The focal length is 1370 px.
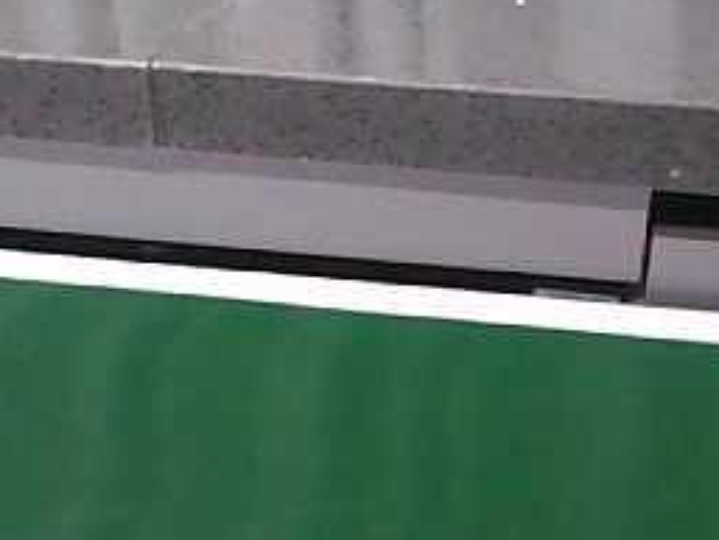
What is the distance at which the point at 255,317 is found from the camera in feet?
1.426

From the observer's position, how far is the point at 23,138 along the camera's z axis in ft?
2.054

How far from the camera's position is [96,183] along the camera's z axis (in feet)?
2.101

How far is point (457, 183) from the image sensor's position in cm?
60.9

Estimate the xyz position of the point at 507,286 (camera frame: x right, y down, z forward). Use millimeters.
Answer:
(69, 8, 634)

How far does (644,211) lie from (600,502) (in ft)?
0.909

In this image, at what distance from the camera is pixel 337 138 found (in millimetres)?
598

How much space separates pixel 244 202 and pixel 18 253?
0.378 feet

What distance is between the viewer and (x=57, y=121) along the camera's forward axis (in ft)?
2.031

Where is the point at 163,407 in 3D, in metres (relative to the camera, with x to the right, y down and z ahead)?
(-0.055, 0.038, 0.384)

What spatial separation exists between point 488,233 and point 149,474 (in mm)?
297

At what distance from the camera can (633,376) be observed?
0.402m

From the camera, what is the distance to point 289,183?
62.4cm

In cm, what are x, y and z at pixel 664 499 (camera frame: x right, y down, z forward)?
(7.7, 5.8, 34.5)

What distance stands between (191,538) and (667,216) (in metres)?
0.342

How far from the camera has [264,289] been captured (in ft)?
2.029

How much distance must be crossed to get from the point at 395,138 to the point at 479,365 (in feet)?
0.669

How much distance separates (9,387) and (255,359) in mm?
70
